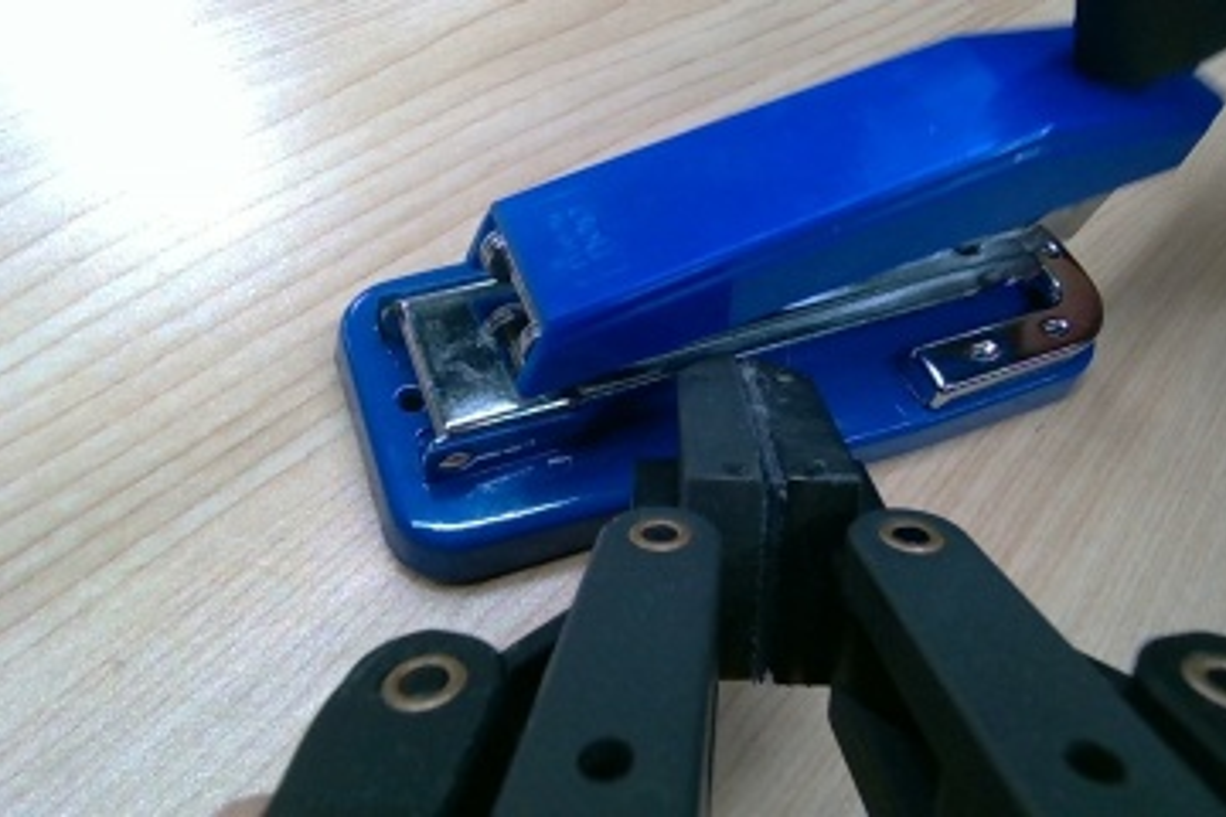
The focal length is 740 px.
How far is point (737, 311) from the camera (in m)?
0.09
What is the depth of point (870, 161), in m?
0.10
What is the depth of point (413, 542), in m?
0.10
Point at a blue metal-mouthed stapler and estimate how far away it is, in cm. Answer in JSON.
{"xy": [822, 239], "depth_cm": 9.3}
